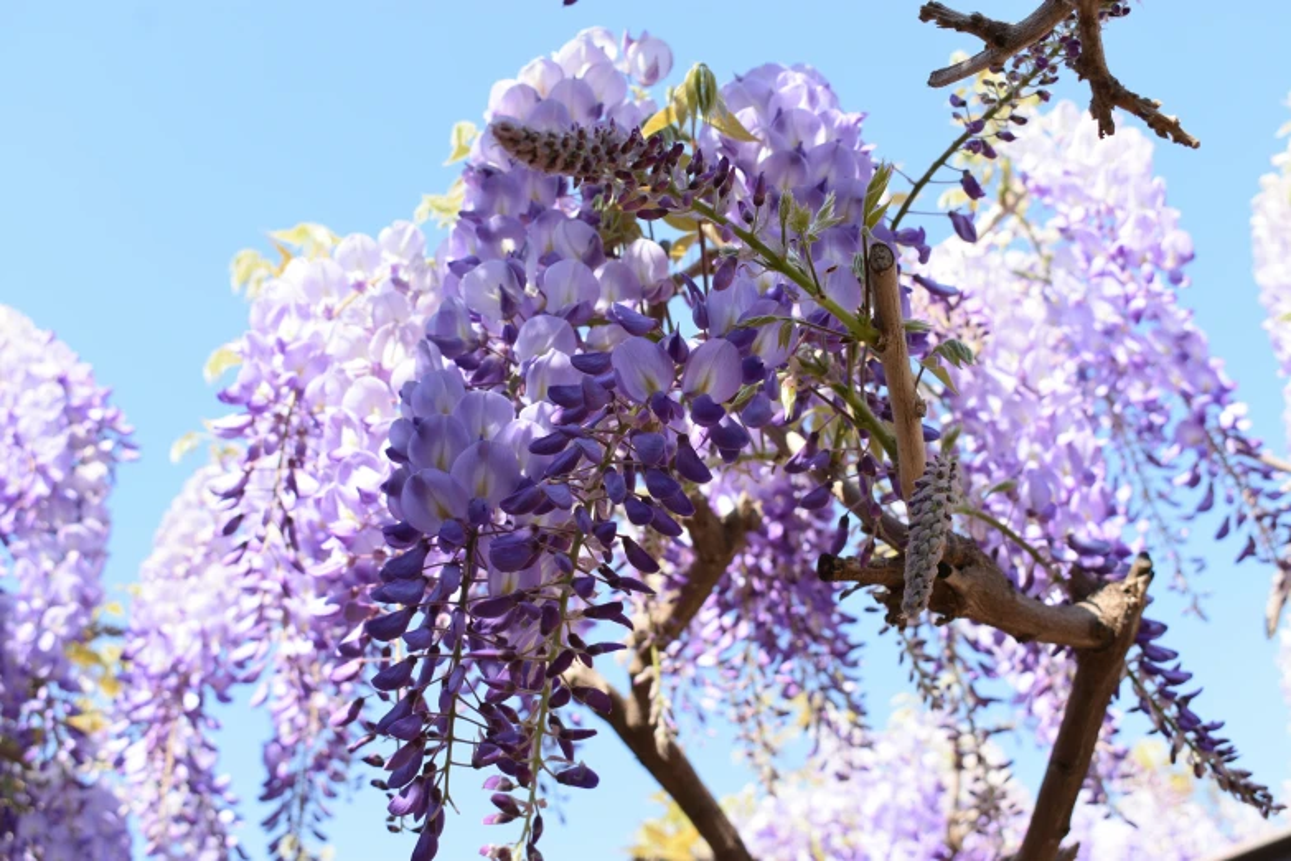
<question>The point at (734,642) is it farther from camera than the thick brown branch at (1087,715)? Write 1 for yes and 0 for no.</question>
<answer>1</answer>
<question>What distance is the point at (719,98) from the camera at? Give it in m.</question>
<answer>The depth is 0.565 meters.</answer>
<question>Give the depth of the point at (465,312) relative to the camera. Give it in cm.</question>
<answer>It's 56.0 centimeters away.</answer>
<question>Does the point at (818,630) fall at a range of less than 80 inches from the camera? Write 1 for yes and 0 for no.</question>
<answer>1</answer>
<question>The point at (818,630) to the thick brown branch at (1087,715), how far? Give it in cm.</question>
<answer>Roughly 25.7 centimeters.</answer>
